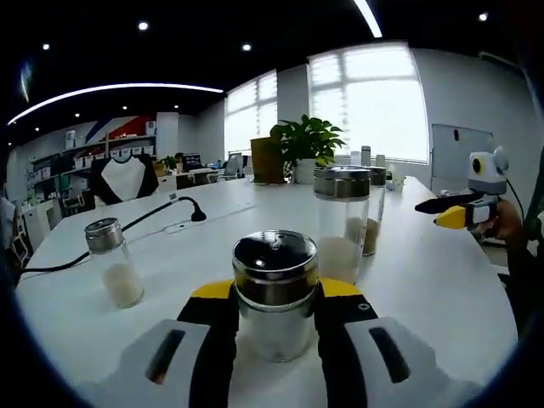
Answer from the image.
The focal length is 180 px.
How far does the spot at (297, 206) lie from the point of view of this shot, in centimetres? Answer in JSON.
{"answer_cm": 49.7}
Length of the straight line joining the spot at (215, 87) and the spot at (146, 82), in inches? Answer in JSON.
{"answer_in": 62.8}
